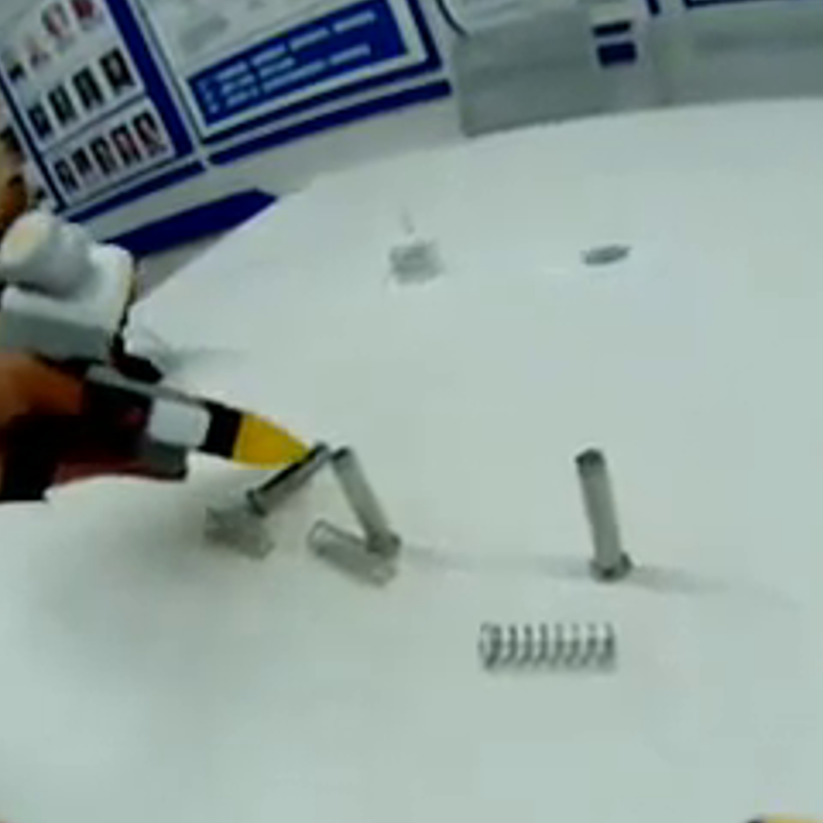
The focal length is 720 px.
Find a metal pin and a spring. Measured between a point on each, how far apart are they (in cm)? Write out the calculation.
Metal pin: pixel (612, 557), depth: about 27.9 cm
Spring: pixel (502, 642), depth: about 27.2 cm
Difference across the image: about 5.6 cm
Depth difference = 27.9 - 27.2 = 0.7 cm
Distance = sqrt(difference across the image^2 + depth difference^2) = sqrt(5.6^2 + 0.7^2) = 5.6 cm
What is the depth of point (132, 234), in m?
3.31
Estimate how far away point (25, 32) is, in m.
2.65
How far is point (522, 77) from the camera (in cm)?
176.2
